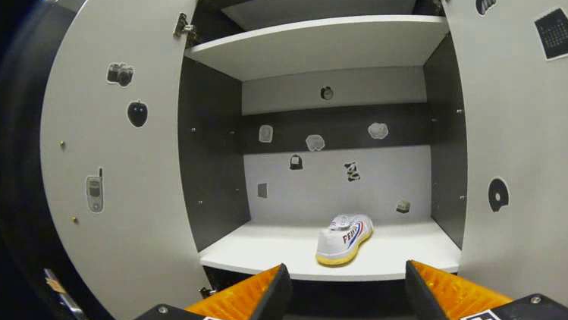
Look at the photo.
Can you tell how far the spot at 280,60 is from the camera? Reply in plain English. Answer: The range from the camera to the spot at 280,60 is 53.0 cm.
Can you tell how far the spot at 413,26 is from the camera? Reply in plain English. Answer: The range from the camera to the spot at 413,26 is 32.0 cm.
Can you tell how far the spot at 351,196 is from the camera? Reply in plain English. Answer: The range from the camera to the spot at 351,196 is 61.4 cm.
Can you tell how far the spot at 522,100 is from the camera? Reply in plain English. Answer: The range from the camera to the spot at 522,100 is 13.1 cm.
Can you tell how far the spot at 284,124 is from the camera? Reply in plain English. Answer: The range from the camera to the spot at 284,124 is 66.3 cm.
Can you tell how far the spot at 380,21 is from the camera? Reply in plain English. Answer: The range from the camera to the spot at 380,21 is 32.2 cm.
